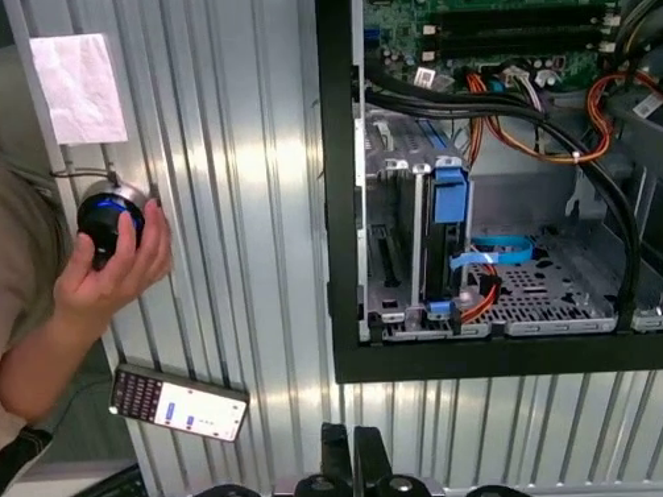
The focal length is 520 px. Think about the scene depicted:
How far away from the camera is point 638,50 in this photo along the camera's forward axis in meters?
0.432

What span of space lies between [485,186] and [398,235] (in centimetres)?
10.9

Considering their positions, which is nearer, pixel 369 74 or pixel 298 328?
pixel 369 74

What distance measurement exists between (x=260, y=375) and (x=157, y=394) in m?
0.125

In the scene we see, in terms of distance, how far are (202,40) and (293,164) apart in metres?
0.139

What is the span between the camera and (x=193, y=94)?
1.545ft

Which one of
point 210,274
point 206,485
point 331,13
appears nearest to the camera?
point 331,13

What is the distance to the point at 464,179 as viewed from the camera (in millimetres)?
359

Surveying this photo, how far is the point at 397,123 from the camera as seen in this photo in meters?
0.444

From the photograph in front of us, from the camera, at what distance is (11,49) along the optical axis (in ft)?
2.181

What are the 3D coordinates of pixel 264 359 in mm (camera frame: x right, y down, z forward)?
(-80, 131, 623)

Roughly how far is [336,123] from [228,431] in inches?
18.78

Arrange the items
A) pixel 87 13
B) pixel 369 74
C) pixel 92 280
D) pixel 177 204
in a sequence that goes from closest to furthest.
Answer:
pixel 369 74
pixel 87 13
pixel 92 280
pixel 177 204

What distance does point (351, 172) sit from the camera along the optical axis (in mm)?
326

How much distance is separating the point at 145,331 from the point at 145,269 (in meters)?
0.119

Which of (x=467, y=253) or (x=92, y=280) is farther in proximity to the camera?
(x=92, y=280)

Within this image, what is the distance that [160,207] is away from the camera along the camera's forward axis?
0.525 m

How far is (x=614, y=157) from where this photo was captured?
44.2cm

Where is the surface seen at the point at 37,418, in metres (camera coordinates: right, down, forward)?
(-0.341, 0.197, 0.597)

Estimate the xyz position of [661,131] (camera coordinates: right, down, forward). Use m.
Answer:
(0.239, -0.085, 0.377)

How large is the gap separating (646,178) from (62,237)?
0.723 metres

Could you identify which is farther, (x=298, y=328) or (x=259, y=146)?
(x=298, y=328)

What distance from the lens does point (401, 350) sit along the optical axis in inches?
15.64
